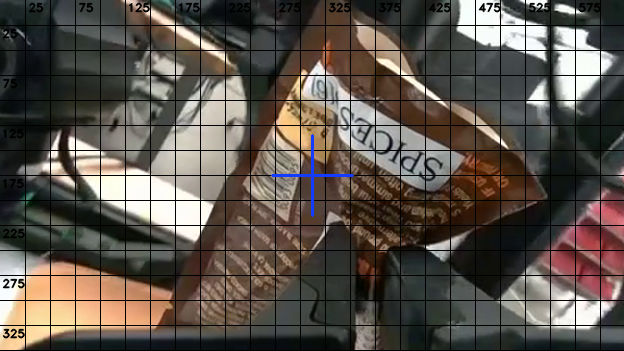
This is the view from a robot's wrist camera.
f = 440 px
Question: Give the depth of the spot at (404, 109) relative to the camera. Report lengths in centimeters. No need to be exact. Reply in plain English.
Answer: The depth is 8 centimeters.

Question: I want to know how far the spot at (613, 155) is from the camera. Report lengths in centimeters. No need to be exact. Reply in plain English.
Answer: About 32 centimeters from the camera.

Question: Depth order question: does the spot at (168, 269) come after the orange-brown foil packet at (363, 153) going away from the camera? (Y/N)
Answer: Y

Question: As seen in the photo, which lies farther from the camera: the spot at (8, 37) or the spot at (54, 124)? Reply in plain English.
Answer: Farther: the spot at (54, 124)

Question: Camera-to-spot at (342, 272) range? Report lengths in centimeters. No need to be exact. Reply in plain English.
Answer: 8 centimeters from the camera.

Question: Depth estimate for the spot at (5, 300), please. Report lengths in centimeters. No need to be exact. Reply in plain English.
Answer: 27 centimeters from the camera.

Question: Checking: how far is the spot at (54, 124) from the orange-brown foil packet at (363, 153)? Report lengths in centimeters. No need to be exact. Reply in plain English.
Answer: Looks like 28 centimeters.

